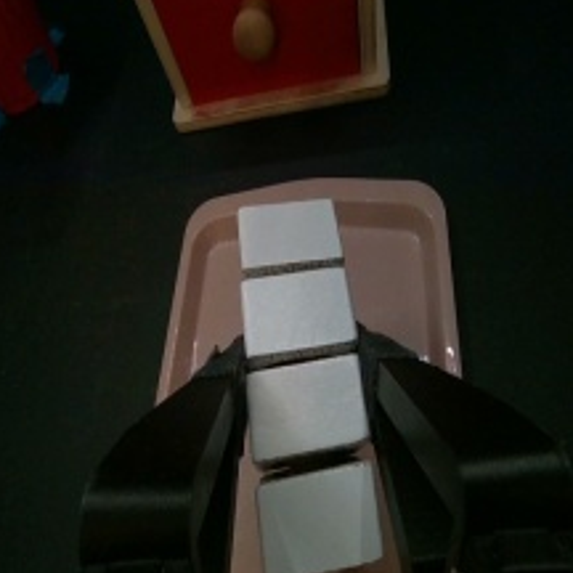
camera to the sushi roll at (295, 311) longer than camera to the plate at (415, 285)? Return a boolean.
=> False
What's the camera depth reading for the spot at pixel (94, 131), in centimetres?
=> 31.3 cm.
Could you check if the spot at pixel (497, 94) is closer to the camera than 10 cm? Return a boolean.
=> False
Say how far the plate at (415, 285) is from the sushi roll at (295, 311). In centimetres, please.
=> 11.1 cm.
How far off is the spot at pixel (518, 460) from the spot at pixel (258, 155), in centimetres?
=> 22.8 cm.
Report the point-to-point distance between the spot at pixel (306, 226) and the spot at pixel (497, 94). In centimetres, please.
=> 18.2 cm.
